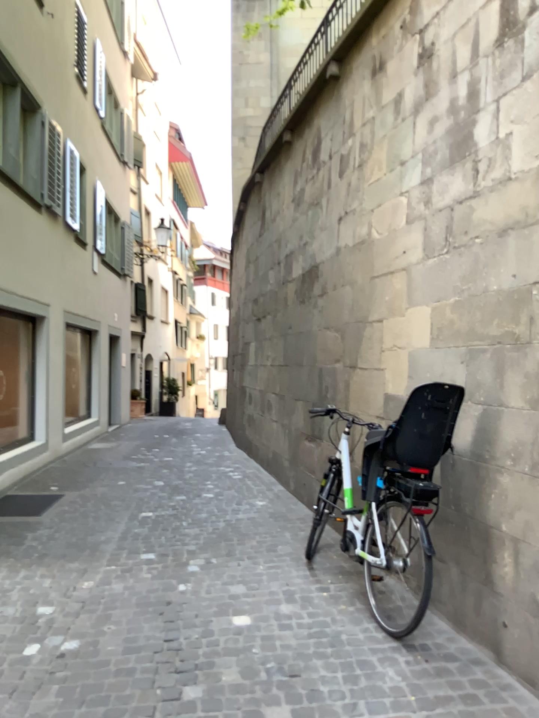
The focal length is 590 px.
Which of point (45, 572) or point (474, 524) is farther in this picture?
point (45, 572)

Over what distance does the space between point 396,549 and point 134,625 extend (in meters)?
1.50

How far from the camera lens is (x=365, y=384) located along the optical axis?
4398 millimetres

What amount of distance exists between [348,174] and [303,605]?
3.40 m

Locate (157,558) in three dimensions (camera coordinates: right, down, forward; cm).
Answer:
(-82, 146, 427)

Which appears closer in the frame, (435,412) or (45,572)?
(435,412)

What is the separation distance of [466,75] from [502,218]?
94 cm

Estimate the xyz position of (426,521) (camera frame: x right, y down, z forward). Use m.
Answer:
(0.85, 0.90, 3.22)

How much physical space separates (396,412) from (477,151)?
1.63 metres

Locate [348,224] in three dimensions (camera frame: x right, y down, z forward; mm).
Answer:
(642, -1099, 4887)

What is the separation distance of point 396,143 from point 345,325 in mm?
1458

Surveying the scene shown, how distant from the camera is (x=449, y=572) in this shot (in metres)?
3.19

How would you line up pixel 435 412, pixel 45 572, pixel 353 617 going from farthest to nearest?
pixel 45 572 → pixel 353 617 → pixel 435 412

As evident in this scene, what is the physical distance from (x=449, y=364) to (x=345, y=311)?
165 cm

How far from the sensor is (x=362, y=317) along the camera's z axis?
4.51m

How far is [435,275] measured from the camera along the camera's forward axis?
3486mm

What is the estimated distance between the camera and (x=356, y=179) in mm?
4762

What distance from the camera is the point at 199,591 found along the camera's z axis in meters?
3.66

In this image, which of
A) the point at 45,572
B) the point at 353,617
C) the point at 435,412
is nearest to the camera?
the point at 435,412

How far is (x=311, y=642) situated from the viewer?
9.86ft

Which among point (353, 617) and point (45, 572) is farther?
point (45, 572)

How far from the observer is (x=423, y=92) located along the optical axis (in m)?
3.73

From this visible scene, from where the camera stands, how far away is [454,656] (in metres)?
2.83
